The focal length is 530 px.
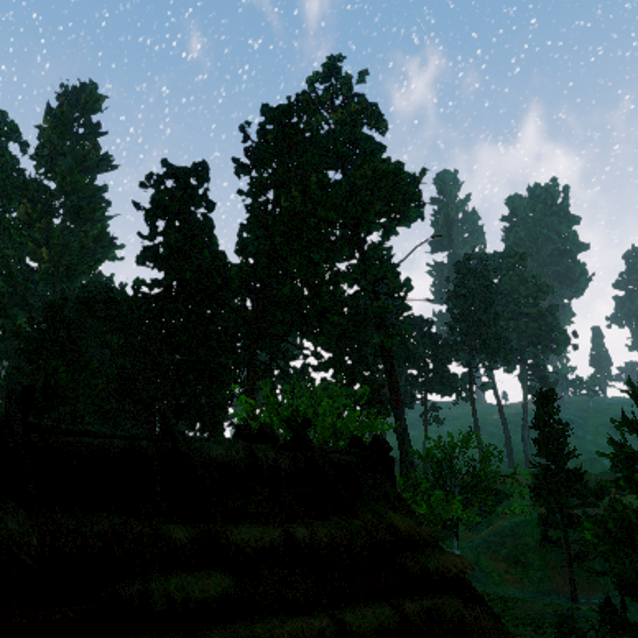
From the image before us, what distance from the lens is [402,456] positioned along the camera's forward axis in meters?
48.9

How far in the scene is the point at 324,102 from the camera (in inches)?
2425

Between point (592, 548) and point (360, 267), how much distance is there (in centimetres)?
2889

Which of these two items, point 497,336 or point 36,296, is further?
point 497,336

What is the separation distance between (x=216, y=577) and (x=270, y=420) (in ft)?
22.4

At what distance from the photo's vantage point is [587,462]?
82463 millimetres

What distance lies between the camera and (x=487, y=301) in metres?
76.4

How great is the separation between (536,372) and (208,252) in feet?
193

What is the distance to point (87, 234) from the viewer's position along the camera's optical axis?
7216 cm

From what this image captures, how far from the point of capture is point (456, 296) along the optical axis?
3045 inches

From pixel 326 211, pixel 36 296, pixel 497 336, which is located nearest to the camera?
pixel 326 211

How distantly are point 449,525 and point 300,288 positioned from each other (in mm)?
22478

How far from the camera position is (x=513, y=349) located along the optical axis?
72.8 meters

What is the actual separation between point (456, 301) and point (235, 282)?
40518 millimetres

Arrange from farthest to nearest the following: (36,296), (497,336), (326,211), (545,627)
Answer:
(497,336) → (36,296) → (326,211) → (545,627)

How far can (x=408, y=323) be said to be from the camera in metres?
74.4

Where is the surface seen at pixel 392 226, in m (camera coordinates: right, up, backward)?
(7.22, 9.29, -54.99)

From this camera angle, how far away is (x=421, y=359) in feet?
252

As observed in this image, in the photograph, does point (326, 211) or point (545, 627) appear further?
point (326, 211)

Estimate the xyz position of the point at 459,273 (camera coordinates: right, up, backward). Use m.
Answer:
(20.03, 6.32, -78.76)

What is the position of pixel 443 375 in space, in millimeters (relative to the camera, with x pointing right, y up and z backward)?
(16980, -8041, -74379)

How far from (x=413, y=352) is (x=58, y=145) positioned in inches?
2320
